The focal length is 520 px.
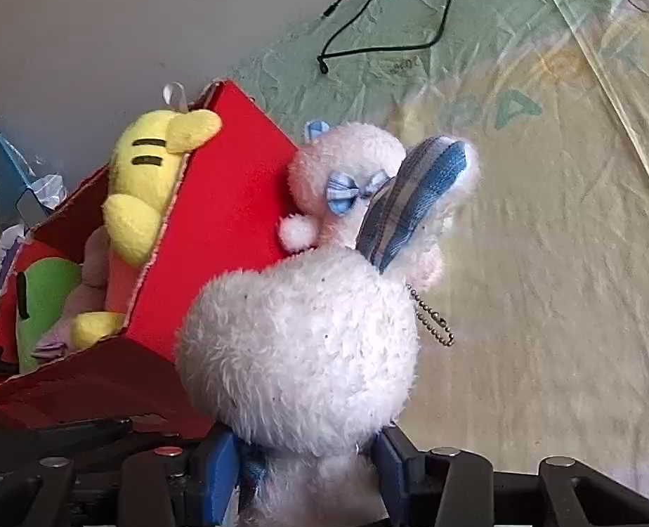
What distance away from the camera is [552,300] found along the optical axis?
0.237 m

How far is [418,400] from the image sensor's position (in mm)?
254

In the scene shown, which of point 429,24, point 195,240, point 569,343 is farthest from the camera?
point 429,24

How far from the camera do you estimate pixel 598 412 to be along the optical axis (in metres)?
0.193

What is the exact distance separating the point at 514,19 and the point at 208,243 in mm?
318

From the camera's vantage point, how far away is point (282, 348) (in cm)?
11.9

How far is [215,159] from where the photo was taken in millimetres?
286

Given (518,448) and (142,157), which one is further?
(142,157)

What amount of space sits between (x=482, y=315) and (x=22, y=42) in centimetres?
87.9

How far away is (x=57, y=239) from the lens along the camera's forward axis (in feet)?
1.534

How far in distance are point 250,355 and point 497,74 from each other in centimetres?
32.5

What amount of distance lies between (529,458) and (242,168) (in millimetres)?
220

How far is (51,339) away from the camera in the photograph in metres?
0.299

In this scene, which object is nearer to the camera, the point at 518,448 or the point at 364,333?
the point at 364,333

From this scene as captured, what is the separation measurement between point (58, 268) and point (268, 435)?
14.34 inches

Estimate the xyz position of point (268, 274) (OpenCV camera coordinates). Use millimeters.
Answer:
(-15, 3, 136)

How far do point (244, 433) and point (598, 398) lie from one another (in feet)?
0.514

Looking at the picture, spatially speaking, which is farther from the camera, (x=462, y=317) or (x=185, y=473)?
(x=462, y=317)

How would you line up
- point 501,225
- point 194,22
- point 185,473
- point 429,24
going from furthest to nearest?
point 194,22 > point 429,24 > point 501,225 > point 185,473

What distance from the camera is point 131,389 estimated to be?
0.828 feet

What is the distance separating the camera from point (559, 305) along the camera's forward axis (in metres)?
0.234

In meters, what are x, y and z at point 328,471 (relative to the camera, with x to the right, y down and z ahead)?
(0.001, 0.051, 0.122)

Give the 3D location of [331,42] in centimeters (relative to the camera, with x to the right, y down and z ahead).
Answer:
(1.0, -26.1, 58.3)
